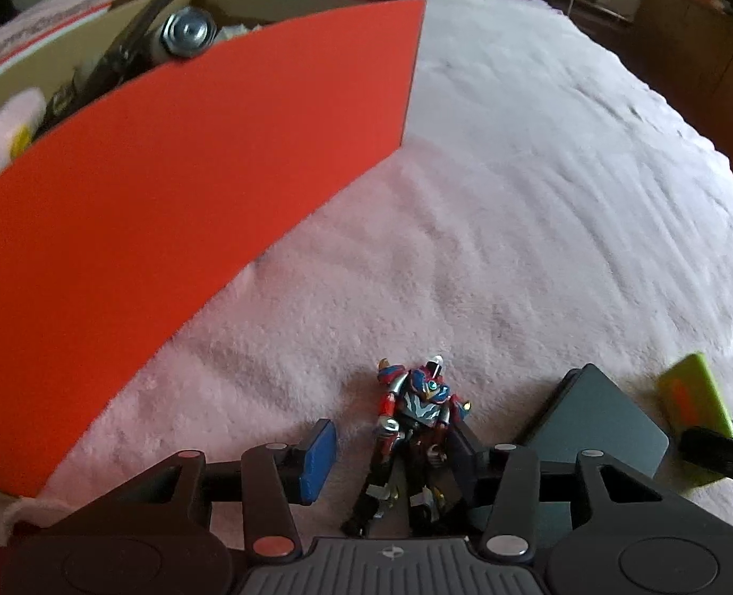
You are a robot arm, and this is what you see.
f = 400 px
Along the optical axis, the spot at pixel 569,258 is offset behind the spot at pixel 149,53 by 4.8 inches.
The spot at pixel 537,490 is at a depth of 2.9 inches.
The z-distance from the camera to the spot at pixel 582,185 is 11.2 inches.
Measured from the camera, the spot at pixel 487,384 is 6.9 inches away.
